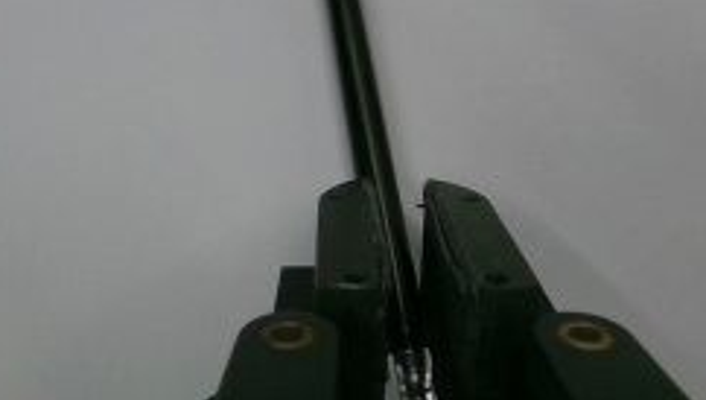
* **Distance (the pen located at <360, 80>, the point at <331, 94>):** 0.6 cm
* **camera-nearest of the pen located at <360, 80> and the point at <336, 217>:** the point at <336, 217>
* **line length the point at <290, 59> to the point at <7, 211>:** 6.0 cm
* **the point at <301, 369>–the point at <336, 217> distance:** 2.9 cm
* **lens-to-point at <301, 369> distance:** 6.3 cm
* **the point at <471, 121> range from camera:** 12.3 cm
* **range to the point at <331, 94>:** 12.5 cm
